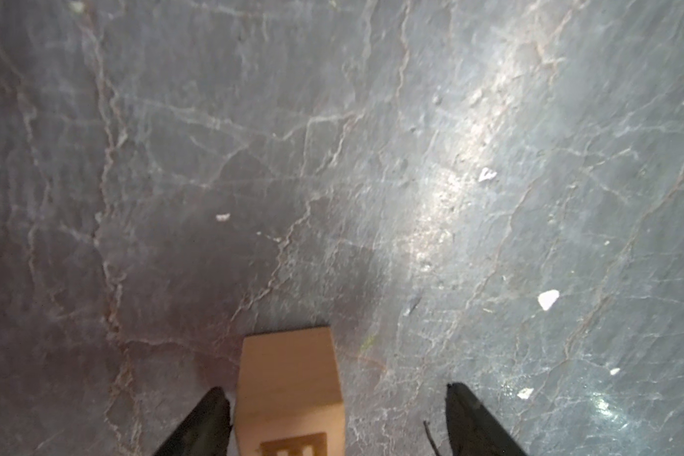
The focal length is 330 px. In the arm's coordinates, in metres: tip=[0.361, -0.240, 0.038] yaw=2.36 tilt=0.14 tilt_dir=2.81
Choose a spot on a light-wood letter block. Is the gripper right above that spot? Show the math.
Light-wood letter block: pixel (290, 406)
Going straight down, the gripper lands at: (338, 402)
Error right in the image ≈ -0.013 m
Error up in the image ≈ 0.004 m
Image right, in the arm's axes = (cos(yaw), sin(yaw)) = (cos(2.36), sin(2.36)) = (-0.710, 0.704)
Image up, in the arm's axes = (-sin(yaw), cos(yaw)) = (-0.704, -0.710)
Move = error right × image right + error up × image up = -0.013 × (-0.710, 0.704) + 0.004 × (-0.704, -0.710) = (0.006, -0.012) m
New position = tip + move = (0.361, -0.240) + (0.006, -0.012) = (0.367, -0.252) m
Distance to move = √(0.006² + (-0.012)²) = 0.013 m
Lined up (within 0.02 m)? 0.013 < 0.02, so yes
